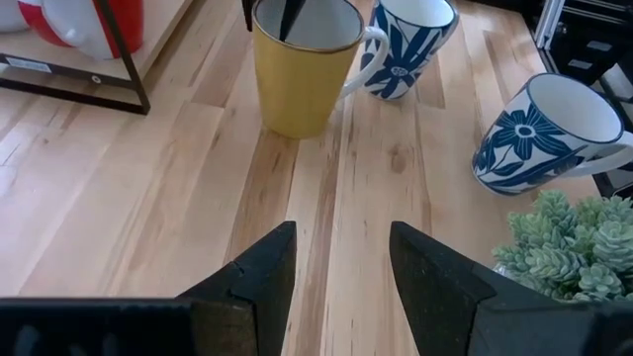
[INFO] finger alignment to the blue mug near <416, 21>: Right by 9 cm / up by 10 cm.
[INFO] required lateral move for the red mug near <66, 21>: Left.
[INFO] planar end effector move to the black frame rail near <30, 63>: Left by 27 cm / up by 6 cm.
[INFO] fingertips to the red mug near <66, 21> along approach axis: 17 cm.
